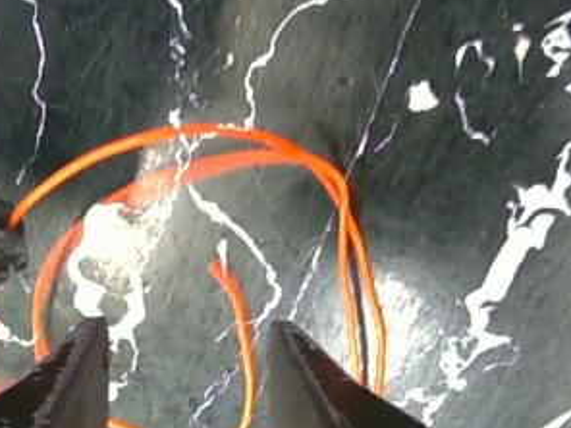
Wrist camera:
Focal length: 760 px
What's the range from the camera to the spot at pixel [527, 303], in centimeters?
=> 18.7 centimeters
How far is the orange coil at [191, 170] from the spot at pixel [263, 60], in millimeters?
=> 34 millimeters
